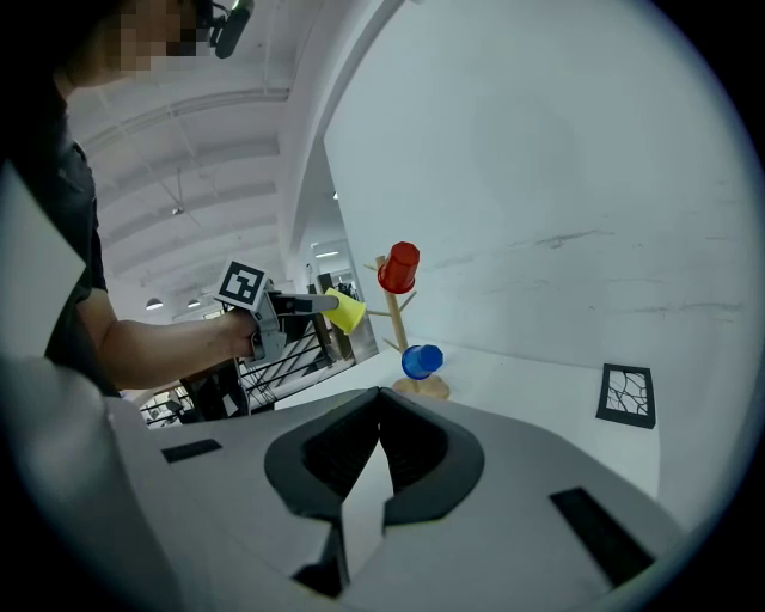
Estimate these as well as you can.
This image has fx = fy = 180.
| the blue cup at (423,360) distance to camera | 31.5 centimeters. |
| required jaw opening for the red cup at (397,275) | 5.2 centimeters. |
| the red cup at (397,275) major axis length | 9.5 centimeters. |
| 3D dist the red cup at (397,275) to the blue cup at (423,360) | 16.0 centimeters. |
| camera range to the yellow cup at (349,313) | 32.7 centimeters. |
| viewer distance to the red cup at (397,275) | 30.1 centimeters. |
